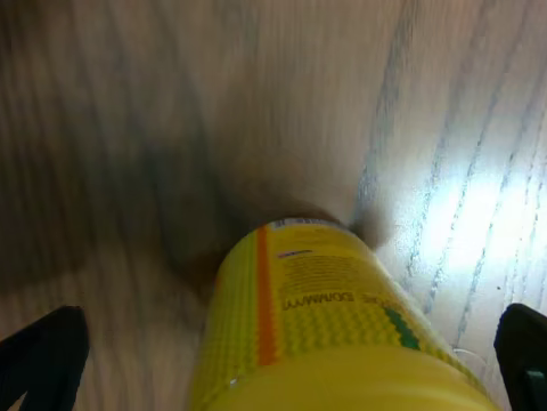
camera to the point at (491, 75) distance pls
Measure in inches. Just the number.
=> 4.5
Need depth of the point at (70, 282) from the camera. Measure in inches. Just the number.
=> 5.0
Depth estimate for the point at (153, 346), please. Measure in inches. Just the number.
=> 5.3
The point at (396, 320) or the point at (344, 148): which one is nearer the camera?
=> point at (396, 320)
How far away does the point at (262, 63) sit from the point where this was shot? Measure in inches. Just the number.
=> 4.4
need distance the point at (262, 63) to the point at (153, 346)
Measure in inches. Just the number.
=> 4.1
